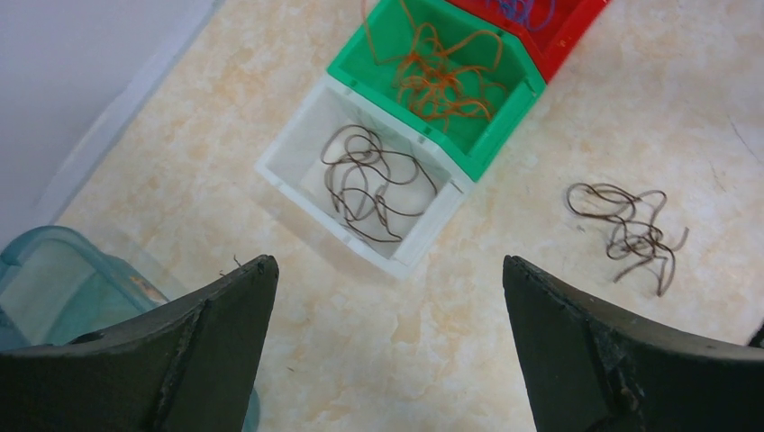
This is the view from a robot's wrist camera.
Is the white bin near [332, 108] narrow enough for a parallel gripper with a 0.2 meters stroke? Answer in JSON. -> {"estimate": true}
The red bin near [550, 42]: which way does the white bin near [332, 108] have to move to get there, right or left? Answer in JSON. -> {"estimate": "right"}
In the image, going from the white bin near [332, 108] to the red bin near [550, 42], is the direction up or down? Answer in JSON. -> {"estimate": "up"}
